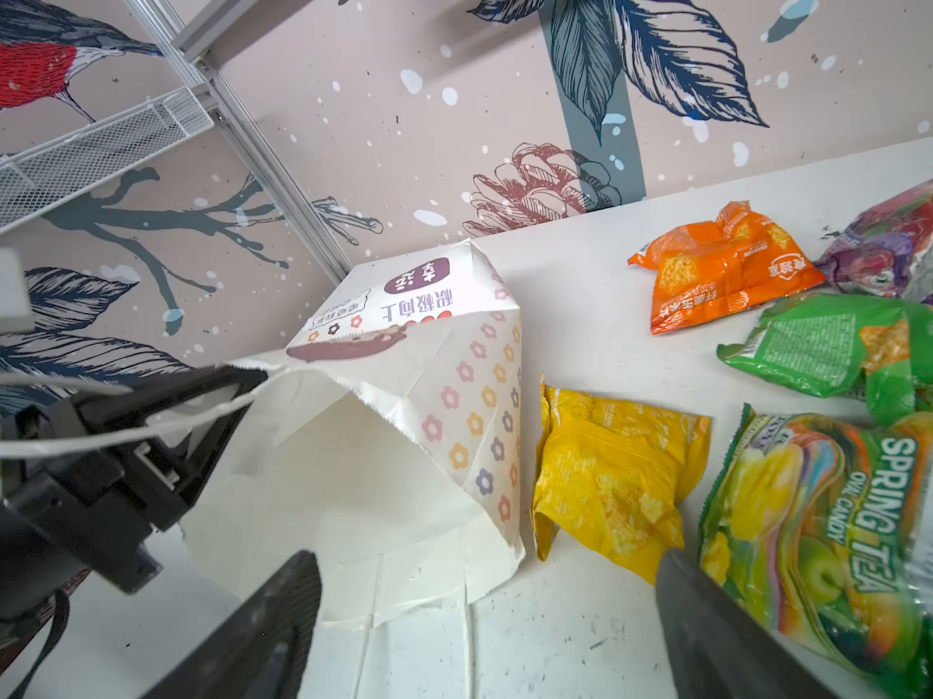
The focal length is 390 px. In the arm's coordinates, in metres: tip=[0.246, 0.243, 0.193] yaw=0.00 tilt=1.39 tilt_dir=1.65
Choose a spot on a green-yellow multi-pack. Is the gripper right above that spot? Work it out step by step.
Green-yellow multi-pack: at (877, 533)
Going straight down, the gripper lands: below the image
Offset right in the image ~ 0.116 m
Offset up in the image ~ 0.034 m
Image right, in the arm's axes = (cos(yaw), sin(yaw)) = (cos(0.00), sin(0.00)) = (1.000, 0.000)
Image up, in the arm's axes = (-sin(yaw), cos(yaw)) = (0.000, 1.000)
Move = offset right * image right + offset up * image up = 0.116 * (1.000, 0.000) + 0.034 * (0.000, 1.000) = (0.116, 0.034) m
Goal = tip + move = (0.246, 0.243) + (0.116, 0.034) = (0.362, 0.277) m
Length of the move = sqrt(0.116**2 + 0.034**2) = 0.121 m
Lined up (within 0.02 m)? 0.121 >= 0.02, so no
